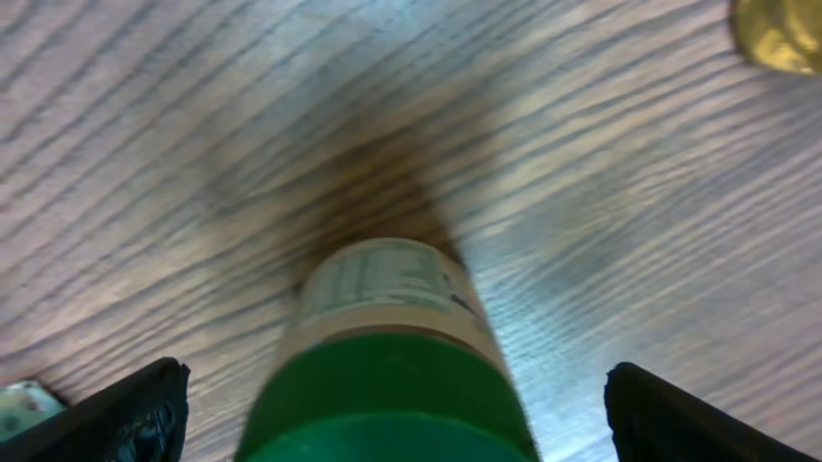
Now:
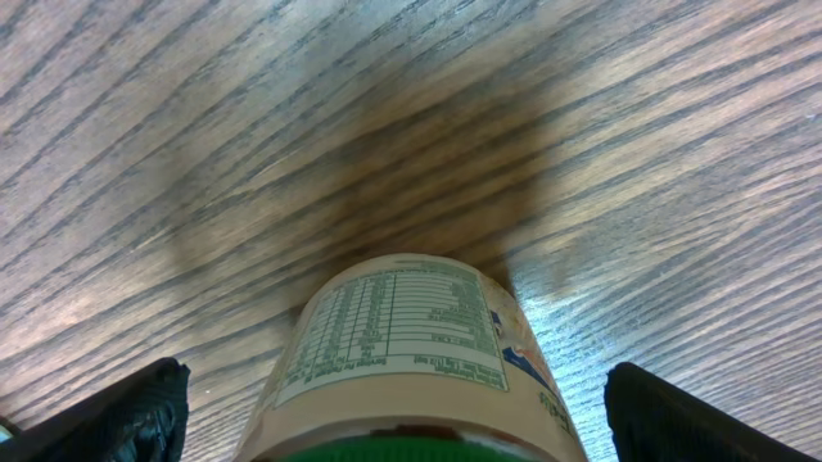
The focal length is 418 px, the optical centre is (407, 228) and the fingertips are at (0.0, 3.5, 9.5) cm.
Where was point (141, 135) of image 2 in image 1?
[179, 151]
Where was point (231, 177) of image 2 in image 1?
[250, 182]
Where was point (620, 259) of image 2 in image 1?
[544, 241]
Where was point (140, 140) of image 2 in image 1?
[178, 155]
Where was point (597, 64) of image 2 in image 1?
[518, 99]
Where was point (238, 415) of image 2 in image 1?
[249, 375]
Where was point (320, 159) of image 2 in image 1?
[317, 168]
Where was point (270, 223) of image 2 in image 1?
[277, 218]
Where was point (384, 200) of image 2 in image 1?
[367, 198]
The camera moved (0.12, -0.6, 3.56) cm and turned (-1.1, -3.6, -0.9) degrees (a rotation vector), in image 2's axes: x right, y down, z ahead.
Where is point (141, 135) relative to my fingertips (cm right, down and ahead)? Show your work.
In image 1: (179, 151)
Lens distortion: small
With the camera's turn undone = (179, 151) rotated by (1.1, 3.6, 0.9) degrees = (212, 142)
Disparity in x = 212 − 141 = 71 px
Pixels from centre = 212 − 407 = -195 px
Depth = (focal length × move right − pixels from centre × move ahead) ÷ disparity = (418 × 0.12 − (-195) × 3.56) ÷ 71 = (50.16 − (-694.2)) ÷ 71 = 744.36 ÷ 71 = 10.5 cm
Right of the camera = (x − centre x) × depth ÷ focal length = (141 − 407) × 10.5 ÷ 418 = -6.7 cm
Down from the camera = (y − centre y) × depth ÷ focal length = (135 − 228) × 10.5 ÷ 418 = -2.3 cm
From the fingertips = (right, down, depth) − fingertips = (-6.7, -2.3, 10.5) − (0.0, 3.5, 9.5) = (-6.7, -5.8, 1.0) cm
Between the fingers? no
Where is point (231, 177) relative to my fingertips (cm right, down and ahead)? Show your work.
In image 1: (250, 182)
Lens distortion: small
With the camera's turn undone = (250, 182) rotated by (1.1, 3.6, 0.9) degrees = (280, 173)
Disparity in x = 280 − 231 = 49 px
Pixels from centre = 280 − 407 = -127 px
Depth = (focal length × move right − pixels from centre × move ahead) ÷ disparity = (418 × 0.12 − (-127) × 3.56) ÷ 49 = (50.16 − (-452.12)) ÷ 49 = 502.28 ÷ 49 = 10.3 cm
Right of the camera = (x − centre x) × depth ÷ focal length = (231 − 407) × 10.3 ÷ 418 = -4.3 cm
Down from the camera = (y − centre y) × depth ÷ focal length = (177 − 228) × 10.3 ÷ 418 = -1.3 cm
From the fingertips = (right, down, depth) − fingertips = (-4.3, -1.3, 10.3) − (0.0, 3.5, 9.5) = (-4.3, -4.8, 0.8) cm
Between the fingers? no
